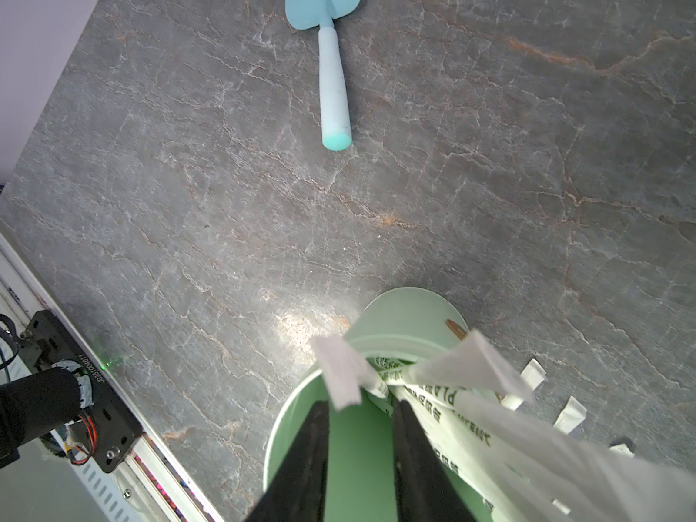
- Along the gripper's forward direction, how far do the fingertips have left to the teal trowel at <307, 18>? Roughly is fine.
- 27 cm.
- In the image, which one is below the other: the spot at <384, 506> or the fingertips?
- The spot at <384, 506>.
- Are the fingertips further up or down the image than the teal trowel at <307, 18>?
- Down.
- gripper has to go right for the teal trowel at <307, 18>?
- No.
